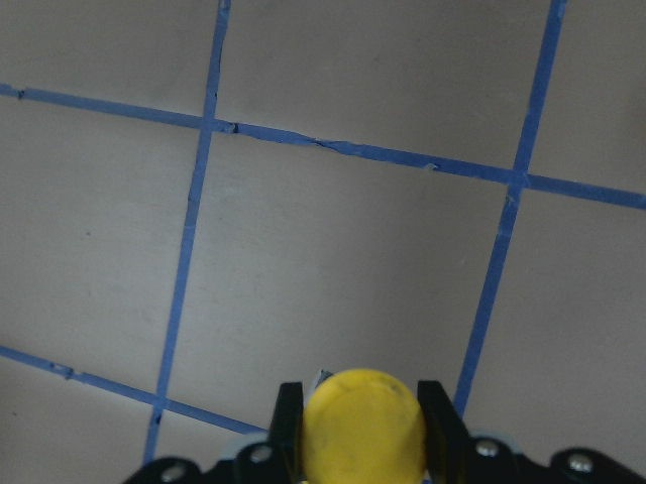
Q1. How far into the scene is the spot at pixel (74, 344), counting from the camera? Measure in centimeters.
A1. 42.0 centimeters or so.

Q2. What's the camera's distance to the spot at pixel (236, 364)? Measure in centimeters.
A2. About 38.7 centimeters.

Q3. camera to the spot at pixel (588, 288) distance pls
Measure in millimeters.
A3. I'd estimate 323 millimeters.

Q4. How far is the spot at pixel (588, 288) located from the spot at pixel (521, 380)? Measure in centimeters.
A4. Straight line: 8.0 centimeters.

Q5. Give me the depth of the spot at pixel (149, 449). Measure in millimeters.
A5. Roughly 413 millimeters from the viewpoint.

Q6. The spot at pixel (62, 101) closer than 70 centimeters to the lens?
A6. yes

